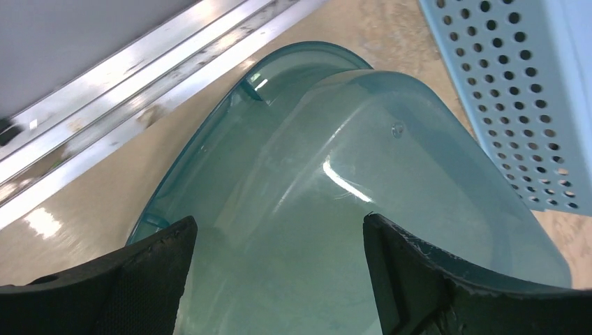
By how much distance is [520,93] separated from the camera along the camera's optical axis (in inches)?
9.51

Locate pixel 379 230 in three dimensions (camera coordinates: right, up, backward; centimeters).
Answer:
(3.2, -2.5, -12.2)

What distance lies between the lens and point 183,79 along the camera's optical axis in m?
0.193

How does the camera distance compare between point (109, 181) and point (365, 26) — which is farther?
point (365, 26)

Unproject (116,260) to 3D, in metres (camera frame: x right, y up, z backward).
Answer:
(-0.054, -0.027, -0.087)

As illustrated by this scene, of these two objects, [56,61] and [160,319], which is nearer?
[160,319]

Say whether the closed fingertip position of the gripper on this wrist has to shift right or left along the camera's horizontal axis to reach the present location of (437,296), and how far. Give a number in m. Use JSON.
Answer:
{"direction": "right", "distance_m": 0.042}

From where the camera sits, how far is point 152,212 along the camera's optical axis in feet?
0.601

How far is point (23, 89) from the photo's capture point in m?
0.164

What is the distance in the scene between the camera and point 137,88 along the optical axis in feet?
0.608

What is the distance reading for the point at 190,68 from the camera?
0.195 meters

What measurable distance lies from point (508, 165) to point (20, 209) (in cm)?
38.9

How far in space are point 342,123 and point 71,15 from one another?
6.52 inches

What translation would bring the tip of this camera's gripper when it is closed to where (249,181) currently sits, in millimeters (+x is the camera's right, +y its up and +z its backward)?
(-24, 18, -37)

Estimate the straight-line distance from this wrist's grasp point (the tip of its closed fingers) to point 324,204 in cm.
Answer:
5.8

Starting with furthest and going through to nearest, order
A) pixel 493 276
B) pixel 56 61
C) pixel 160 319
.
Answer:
pixel 56 61 → pixel 160 319 → pixel 493 276

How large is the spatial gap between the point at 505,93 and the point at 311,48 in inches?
6.75

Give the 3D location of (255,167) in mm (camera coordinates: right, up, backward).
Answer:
(-28, 2, -186)

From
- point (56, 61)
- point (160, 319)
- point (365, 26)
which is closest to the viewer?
point (160, 319)

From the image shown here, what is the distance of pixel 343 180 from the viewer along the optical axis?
0.203 metres

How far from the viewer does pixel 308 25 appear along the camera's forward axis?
213 mm

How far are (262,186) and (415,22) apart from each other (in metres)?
0.192

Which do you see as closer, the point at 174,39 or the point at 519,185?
the point at 174,39

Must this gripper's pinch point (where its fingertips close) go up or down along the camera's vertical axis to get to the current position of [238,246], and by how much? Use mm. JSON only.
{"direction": "down", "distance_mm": 21}

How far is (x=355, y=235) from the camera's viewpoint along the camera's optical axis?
0.715 feet

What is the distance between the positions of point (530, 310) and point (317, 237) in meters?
0.160

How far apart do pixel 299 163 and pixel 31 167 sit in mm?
156
